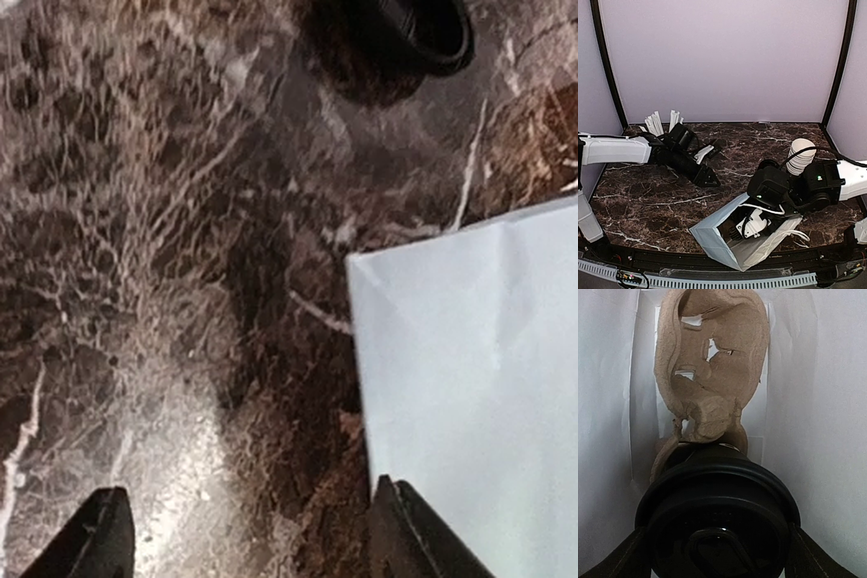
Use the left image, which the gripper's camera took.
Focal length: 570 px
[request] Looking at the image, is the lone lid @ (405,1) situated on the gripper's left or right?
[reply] right
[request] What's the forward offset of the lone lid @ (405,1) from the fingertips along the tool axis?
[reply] 24.6cm
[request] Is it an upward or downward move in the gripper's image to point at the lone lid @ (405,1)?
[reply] up
